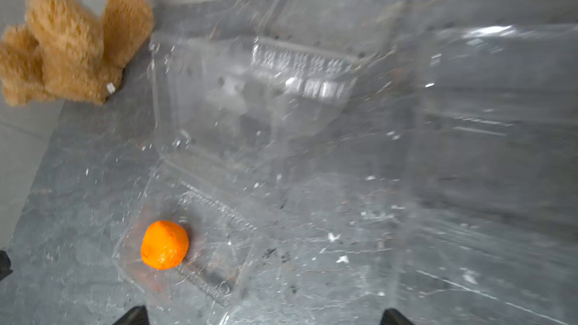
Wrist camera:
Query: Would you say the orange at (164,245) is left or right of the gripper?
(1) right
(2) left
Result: 2
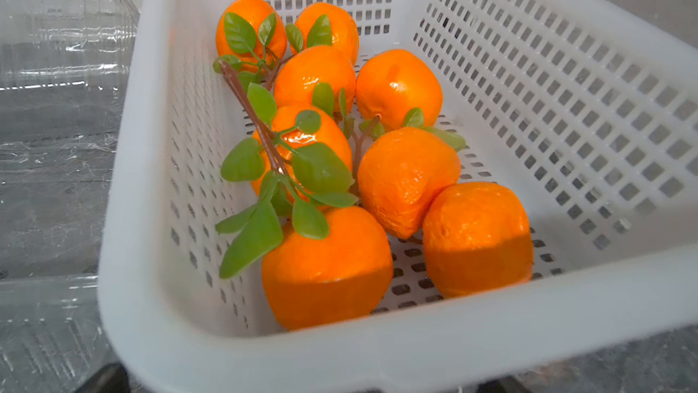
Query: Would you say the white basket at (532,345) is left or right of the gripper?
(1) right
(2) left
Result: 1
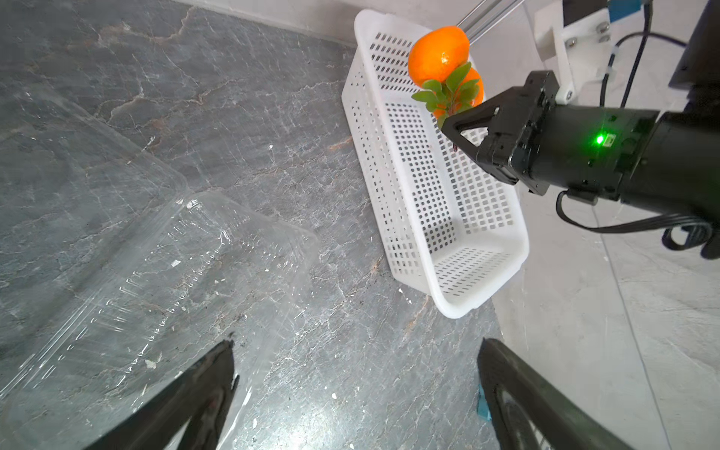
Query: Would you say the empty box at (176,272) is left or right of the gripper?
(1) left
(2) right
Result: 1
